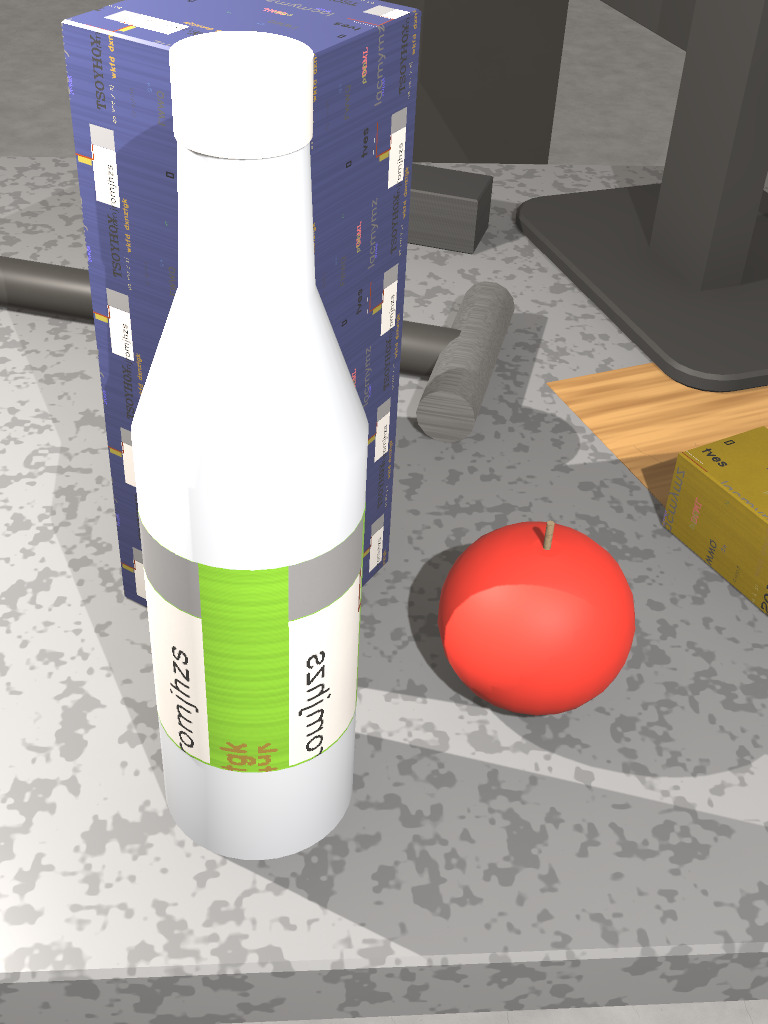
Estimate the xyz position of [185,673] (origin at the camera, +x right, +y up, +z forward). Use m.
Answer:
(-0.054, -0.044, 0.334)

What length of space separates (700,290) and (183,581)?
0.44 metres

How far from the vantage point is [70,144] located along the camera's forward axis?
266.8 cm

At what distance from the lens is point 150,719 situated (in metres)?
0.42

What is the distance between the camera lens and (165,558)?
31.3 cm

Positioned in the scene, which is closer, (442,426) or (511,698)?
(511,698)

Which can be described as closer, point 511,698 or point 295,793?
point 295,793

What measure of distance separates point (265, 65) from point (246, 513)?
101mm

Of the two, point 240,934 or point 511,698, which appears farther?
point 511,698

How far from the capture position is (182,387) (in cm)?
28.8

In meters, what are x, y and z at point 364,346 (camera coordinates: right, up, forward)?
(-0.006, 0.054, 0.407)

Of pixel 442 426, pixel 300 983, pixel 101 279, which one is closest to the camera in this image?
pixel 300 983

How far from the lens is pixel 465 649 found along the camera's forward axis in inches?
15.84

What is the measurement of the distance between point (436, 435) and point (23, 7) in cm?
334.5

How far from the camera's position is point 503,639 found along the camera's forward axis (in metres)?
0.39

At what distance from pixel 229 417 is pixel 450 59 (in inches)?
57.99

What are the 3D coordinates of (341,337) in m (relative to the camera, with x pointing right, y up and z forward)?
(-0.013, 0.055, 0.391)

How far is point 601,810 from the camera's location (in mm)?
396

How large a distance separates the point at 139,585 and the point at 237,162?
23.0 centimetres

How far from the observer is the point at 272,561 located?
1.000 feet

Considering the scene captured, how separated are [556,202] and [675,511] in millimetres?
309

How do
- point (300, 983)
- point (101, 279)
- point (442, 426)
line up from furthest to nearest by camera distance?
point (442, 426)
point (101, 279)
point (300, 983)

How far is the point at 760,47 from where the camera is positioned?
0.59 meters
